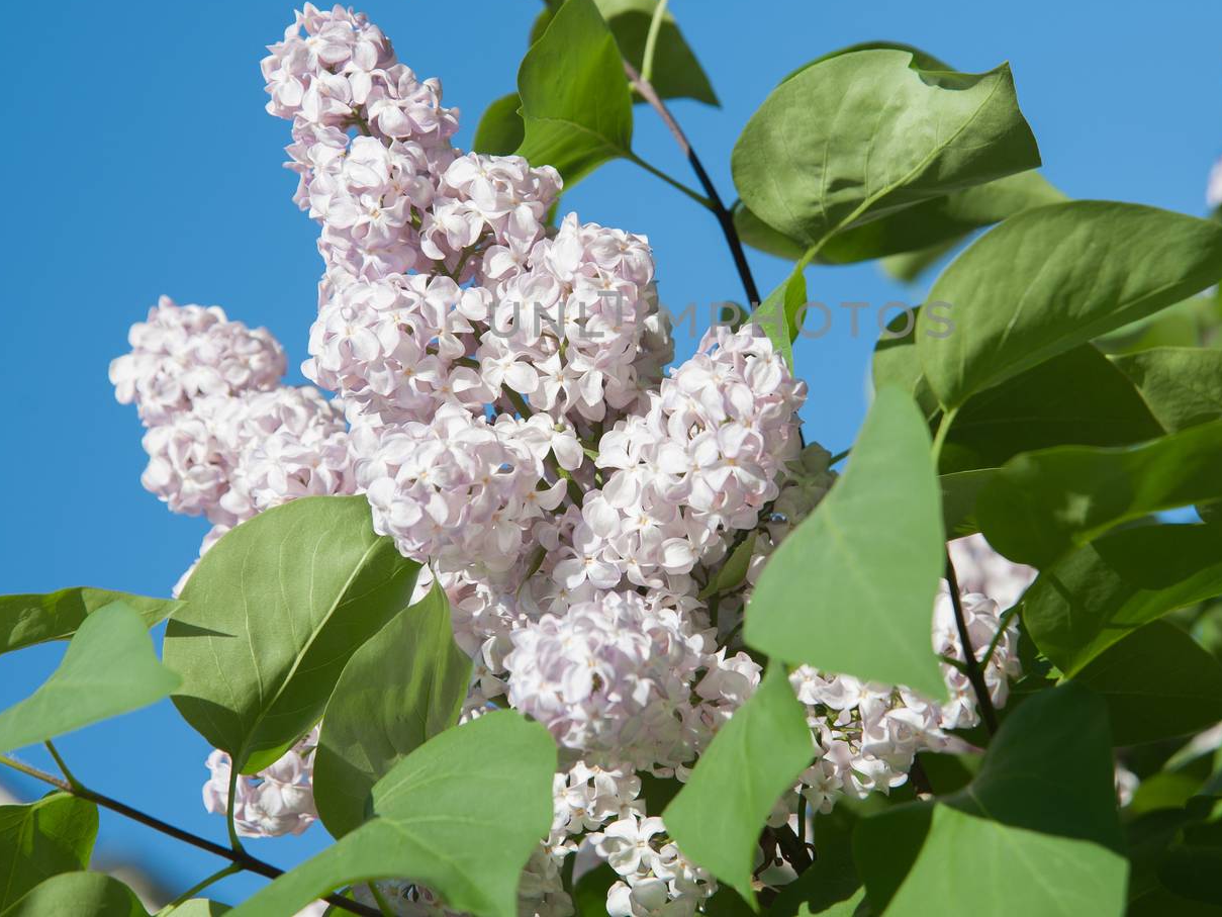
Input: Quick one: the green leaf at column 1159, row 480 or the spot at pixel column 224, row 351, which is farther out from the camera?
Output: spot at pixel column 224, row 351
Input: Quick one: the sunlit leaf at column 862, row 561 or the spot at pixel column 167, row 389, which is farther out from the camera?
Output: spot at pixel column 167, row 389
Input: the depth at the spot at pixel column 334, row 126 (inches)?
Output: 21.2
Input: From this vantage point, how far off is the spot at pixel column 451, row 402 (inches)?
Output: 19.7
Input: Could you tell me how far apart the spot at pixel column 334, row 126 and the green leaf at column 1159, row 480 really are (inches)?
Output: 8.9
